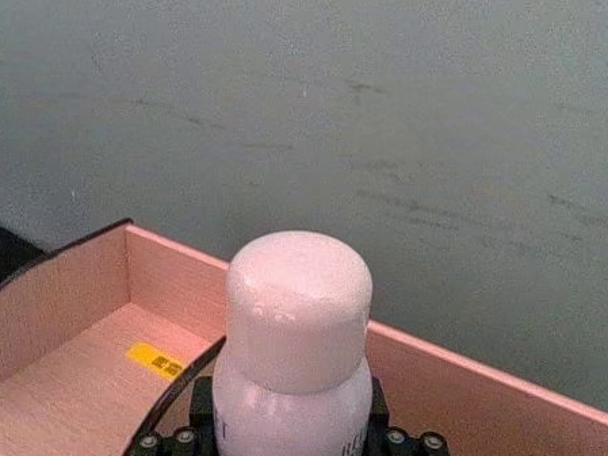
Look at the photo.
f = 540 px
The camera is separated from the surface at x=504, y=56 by 24.9 cm.
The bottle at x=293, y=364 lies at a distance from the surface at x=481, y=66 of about 19.5 cm.
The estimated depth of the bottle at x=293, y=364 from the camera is 11.4 cm.
